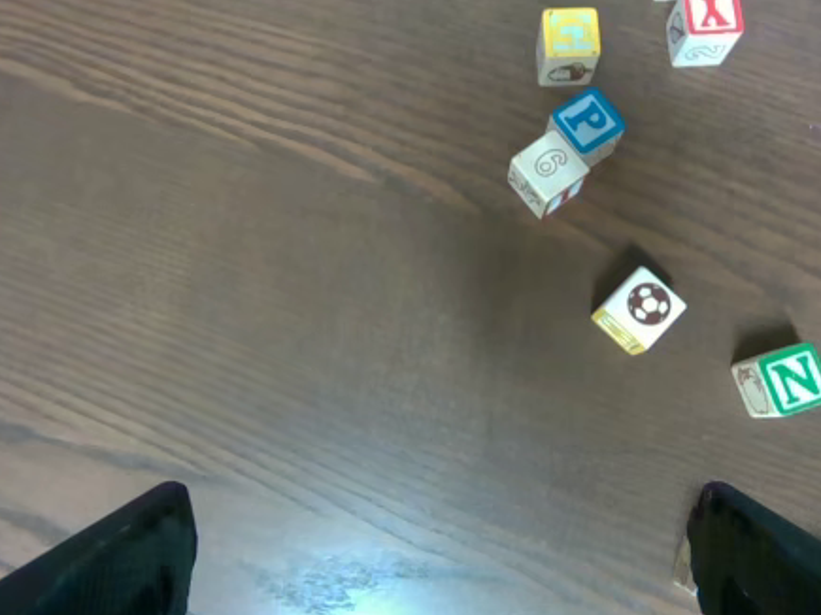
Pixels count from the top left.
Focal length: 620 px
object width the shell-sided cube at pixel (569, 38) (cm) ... 3.3
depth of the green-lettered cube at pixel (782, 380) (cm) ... 29.1
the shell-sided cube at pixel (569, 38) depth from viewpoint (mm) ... 332
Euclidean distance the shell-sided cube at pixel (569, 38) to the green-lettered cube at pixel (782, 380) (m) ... 0.207
